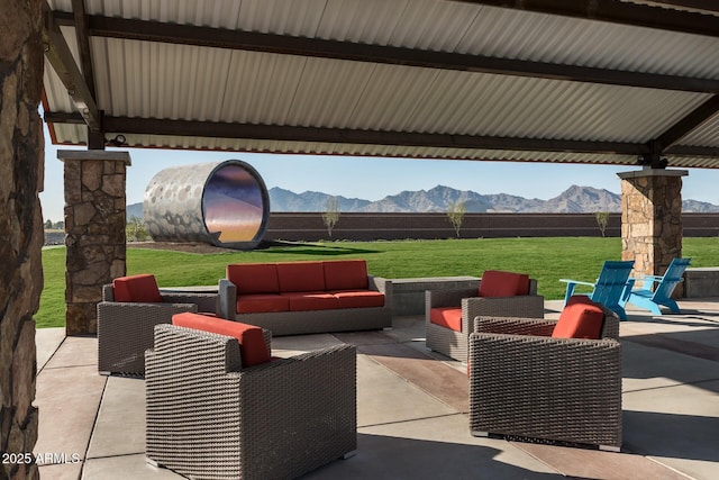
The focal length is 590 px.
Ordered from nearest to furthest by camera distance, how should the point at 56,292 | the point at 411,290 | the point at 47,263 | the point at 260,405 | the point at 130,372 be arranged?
the point at 260,405 → the point at 130,372 → the point at 411,290 → the point at 56,292 → the point at 47,263

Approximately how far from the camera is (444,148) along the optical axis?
33.0 feet

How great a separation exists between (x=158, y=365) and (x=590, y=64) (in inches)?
268

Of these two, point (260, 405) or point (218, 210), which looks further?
point (218, 210)

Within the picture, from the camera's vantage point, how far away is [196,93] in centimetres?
768

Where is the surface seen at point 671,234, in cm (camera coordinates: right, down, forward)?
(591, -11, 1116)

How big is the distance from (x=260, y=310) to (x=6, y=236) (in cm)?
598

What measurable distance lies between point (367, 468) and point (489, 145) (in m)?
7.01

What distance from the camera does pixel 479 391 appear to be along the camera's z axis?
4.07 m

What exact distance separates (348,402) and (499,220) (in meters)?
39.0

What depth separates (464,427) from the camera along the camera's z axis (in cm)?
422

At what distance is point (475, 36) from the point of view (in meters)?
7.04

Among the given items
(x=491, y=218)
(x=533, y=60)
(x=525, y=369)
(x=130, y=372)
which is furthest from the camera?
(x=491, y=218)

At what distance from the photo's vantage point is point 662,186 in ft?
36.2

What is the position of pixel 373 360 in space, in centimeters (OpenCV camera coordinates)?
(15, 130, 635)

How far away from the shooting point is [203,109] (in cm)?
803

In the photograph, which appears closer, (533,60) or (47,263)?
(533,60)

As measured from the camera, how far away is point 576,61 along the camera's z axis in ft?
25.5

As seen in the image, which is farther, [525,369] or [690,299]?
[690,299]

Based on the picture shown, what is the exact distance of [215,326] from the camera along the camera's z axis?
3.47 metres

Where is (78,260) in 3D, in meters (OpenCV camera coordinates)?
(-3.82, 0.27, 7.99)

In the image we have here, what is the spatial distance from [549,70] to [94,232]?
6.44 m

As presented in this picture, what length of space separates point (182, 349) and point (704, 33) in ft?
21.4
